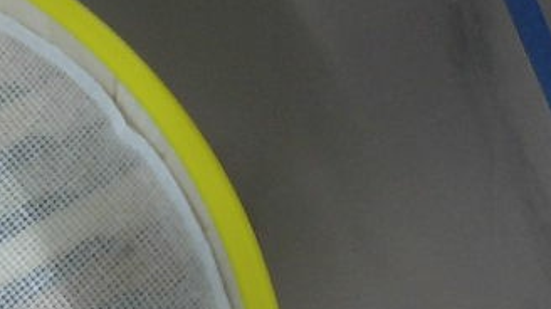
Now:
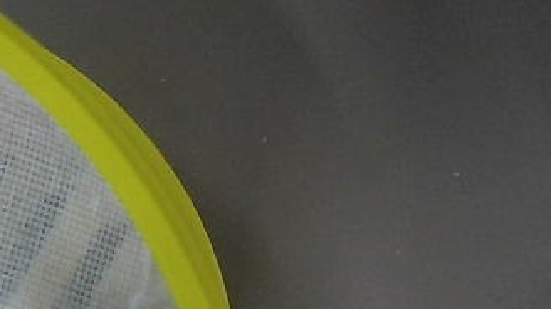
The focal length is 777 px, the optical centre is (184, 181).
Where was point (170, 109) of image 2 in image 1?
out of view
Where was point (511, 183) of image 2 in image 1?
out of view
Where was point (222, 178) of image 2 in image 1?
out of view
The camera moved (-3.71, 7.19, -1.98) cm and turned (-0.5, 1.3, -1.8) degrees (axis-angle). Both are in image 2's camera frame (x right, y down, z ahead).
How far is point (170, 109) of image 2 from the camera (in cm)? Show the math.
In image 1: out of view, so can't triangulate
Depth ≈ 26.8 cm
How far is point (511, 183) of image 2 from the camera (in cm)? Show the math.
In image 1: out of view, so can't triangulate
Depth ≈ 27.2 cm
